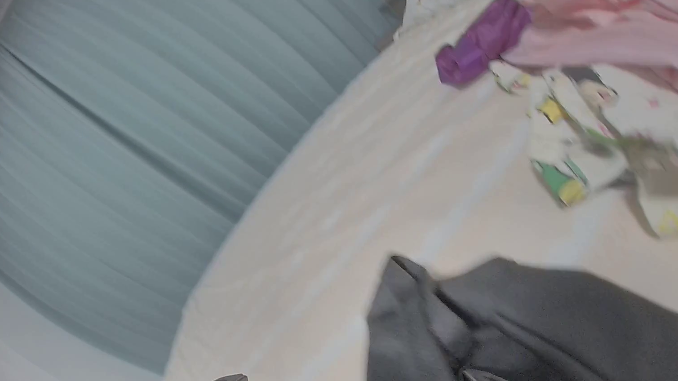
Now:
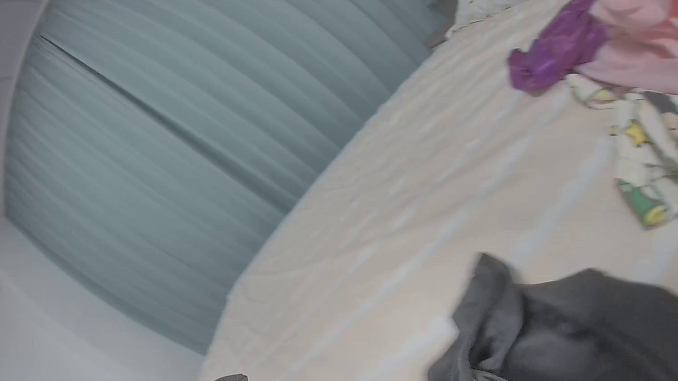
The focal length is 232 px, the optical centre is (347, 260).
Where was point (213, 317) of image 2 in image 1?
[171, 335]
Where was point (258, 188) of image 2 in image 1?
[208, 198]
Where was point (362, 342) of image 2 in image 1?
[290, 348]
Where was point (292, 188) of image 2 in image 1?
[242, 195]
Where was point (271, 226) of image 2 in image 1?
[223, 236]
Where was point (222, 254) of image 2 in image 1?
[175, 268]
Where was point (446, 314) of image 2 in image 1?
[362, 315]
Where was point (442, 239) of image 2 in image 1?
[363, 238]
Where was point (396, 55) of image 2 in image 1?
[344, 59]
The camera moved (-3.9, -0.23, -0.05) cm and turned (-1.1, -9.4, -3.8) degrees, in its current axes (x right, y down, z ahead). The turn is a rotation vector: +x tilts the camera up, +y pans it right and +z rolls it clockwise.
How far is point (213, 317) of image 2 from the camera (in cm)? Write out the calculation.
In image 1: (171, 335)
Lens distortion: too large to triangulate
Estimated depth: about 173.4 cm
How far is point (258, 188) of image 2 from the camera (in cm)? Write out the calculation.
In image 1: (208, 198)
Lens distortion: too large to triangulate
Estimated depth: about 124.4 cm
